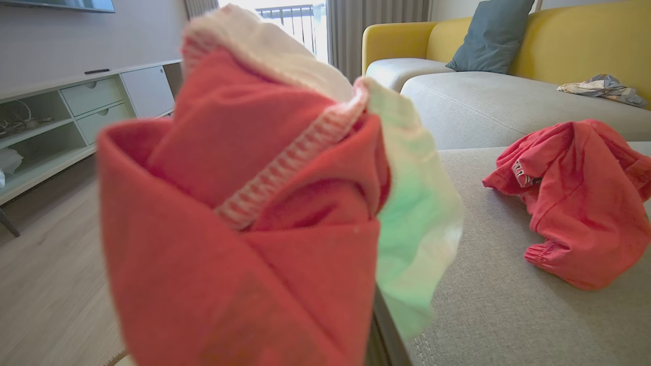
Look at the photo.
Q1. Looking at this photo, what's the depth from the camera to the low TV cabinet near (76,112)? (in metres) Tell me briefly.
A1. 1.182 metres from the camera.

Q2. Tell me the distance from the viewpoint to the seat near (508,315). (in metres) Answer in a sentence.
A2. It's about 0.215 metres away.

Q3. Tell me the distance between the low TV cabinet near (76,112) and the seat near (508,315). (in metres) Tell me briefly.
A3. Just about 1.729 metres.

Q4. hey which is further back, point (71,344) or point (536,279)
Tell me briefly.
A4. Probably point (71,344).

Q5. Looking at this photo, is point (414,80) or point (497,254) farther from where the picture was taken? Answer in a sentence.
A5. Point (414,80) is the more distant one.

